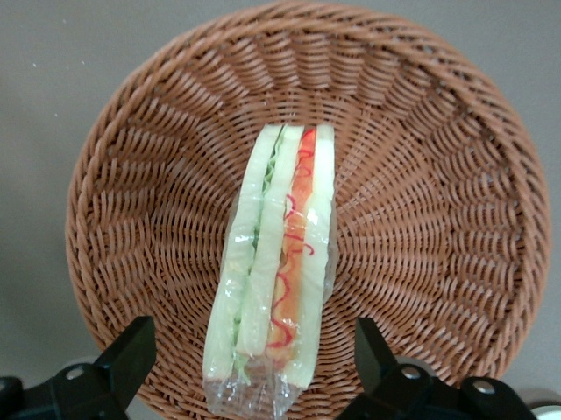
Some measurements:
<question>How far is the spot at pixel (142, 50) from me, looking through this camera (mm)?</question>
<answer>Its depth is about 240 mm.</answer>
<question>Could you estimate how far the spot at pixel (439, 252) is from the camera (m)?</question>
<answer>About 0.244 m from the camera.</answer>
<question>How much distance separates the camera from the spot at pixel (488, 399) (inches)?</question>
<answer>Around 3.6 in.</answer>
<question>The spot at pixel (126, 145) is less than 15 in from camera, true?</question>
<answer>Yes.</answer>
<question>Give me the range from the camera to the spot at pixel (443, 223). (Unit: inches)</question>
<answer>Depth: 9.4 in.</answer>
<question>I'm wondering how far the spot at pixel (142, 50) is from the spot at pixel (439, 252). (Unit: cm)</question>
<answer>Best guess: 25.7 cm.</answer>
